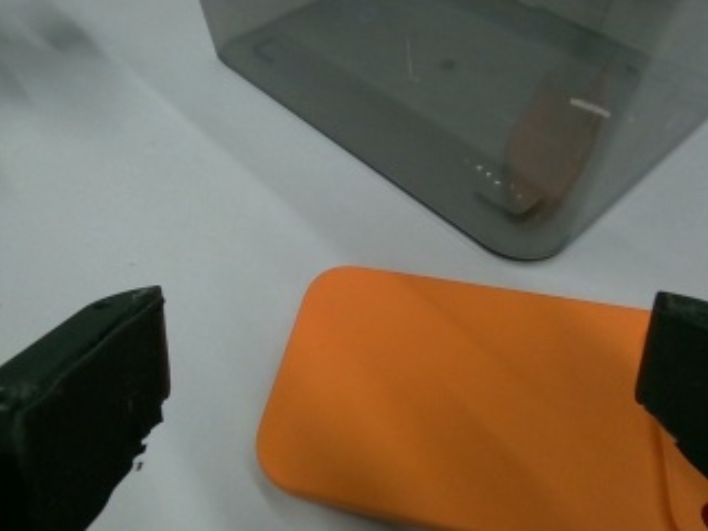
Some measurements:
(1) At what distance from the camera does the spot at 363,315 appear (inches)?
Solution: It's 6.1in away.
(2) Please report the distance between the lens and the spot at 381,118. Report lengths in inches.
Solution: The spot at 381,118 sits about 9.0in away.
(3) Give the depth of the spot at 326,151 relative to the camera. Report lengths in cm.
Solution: 21.9cm, roughly.
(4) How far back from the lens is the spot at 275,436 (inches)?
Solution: 5.3in, roughly.
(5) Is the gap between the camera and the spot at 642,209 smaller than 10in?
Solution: yes
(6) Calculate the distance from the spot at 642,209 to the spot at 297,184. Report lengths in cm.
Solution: Around 14.0cm.
